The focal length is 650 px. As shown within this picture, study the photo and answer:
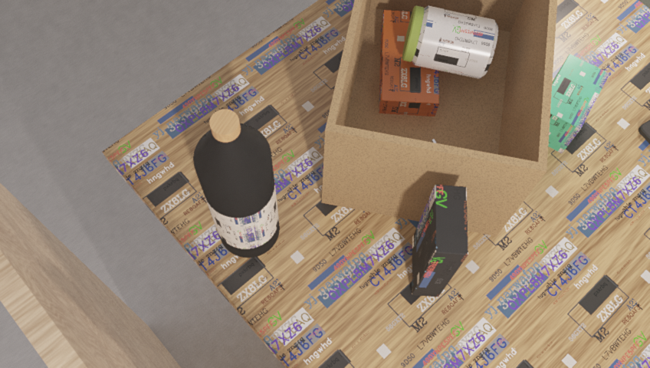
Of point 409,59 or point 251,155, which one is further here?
point 409,59

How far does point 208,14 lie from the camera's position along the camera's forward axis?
215.0 cm

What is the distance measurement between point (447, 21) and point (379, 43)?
0.163 metres

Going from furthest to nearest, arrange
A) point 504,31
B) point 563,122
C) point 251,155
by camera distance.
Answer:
1. point 504,31
2. point 563,122
3. point 251,155

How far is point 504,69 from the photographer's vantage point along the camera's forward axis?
1071mm

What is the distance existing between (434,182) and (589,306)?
298 mm

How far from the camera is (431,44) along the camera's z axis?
950 mm

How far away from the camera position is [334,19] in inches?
43.64

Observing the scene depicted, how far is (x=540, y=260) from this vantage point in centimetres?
94.0

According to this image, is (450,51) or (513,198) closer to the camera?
(513,198)

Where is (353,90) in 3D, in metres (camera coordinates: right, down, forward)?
(0.046, -0.150, 1.048)

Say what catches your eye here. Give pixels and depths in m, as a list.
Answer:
- box (402, 76): 1.013 m
- bottle (238, 185): 0.715 m

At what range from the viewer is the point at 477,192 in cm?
83.8

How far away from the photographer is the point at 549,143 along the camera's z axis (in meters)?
1.009

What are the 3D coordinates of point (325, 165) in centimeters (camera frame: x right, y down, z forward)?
(0.1, -2.4, 85.5)

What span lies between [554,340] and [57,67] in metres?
1.731

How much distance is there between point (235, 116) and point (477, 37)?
1.443 feet

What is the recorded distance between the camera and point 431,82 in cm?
101.0
